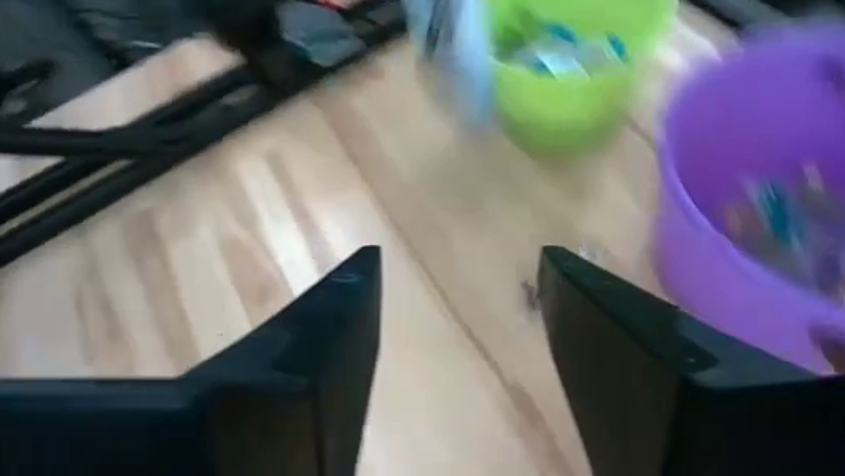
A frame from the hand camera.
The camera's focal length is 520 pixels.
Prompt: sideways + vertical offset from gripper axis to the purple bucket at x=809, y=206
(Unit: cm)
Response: You'd move 25 centimetres to the right and 8 centimetres down.

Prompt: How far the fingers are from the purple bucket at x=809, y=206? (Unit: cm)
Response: 35 centimetres from the fingertips.

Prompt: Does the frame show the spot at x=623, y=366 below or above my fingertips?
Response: In the frame, the spot at x=623, y=366 is below the fingertips.

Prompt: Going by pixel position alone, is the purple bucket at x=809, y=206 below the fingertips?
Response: No.

